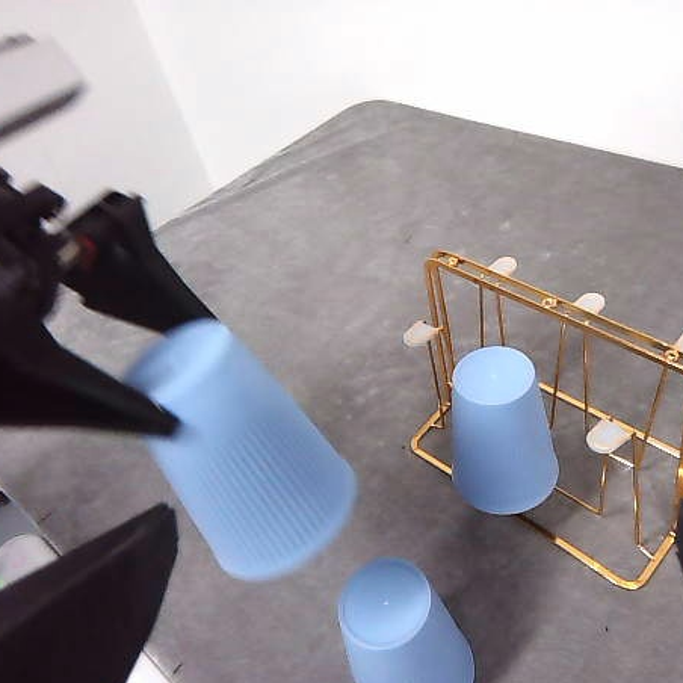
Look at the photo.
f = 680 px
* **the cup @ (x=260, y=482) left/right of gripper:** Left
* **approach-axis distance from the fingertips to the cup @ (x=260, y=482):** 6 inches
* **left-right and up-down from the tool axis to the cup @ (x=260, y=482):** Left: 3 inches; down: 3 inches
